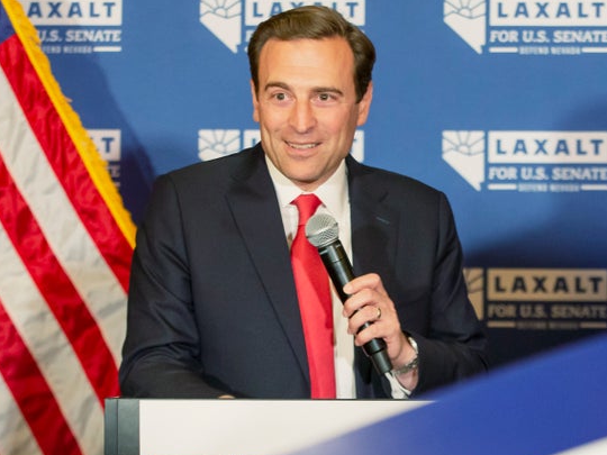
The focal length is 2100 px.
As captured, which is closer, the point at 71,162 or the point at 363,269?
the point at 363,269

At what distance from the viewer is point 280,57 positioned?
393 centimetres

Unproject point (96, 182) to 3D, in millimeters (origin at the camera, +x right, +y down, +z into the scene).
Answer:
(-567, -123, 5756)

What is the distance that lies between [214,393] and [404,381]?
34 centimetres

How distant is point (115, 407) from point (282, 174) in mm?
1991

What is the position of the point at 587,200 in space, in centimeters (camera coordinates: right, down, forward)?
(84, -8, 620)

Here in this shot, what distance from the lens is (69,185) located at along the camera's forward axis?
573 centimetres

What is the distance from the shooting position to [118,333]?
5.62 m

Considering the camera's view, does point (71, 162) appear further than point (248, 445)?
Yes

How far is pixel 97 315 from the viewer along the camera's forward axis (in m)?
5.61

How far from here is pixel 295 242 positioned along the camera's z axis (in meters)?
4.05

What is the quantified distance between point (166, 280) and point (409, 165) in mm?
2441

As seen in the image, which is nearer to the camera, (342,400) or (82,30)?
(342,400)

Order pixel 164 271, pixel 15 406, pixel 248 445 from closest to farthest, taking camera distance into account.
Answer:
pixel 248 445 < pixel 164 271 < pixel 15 406

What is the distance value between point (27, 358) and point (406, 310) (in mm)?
1738

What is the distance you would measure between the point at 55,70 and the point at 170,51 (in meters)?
0.35

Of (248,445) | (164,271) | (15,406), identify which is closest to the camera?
(248,445)

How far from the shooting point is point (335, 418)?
7.34 ft

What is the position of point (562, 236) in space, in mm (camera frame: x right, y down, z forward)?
(766, 27, 6211)

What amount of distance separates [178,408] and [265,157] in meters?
2.06

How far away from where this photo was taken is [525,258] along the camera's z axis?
6220mm

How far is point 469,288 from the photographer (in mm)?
6211

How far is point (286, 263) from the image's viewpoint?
392 cm
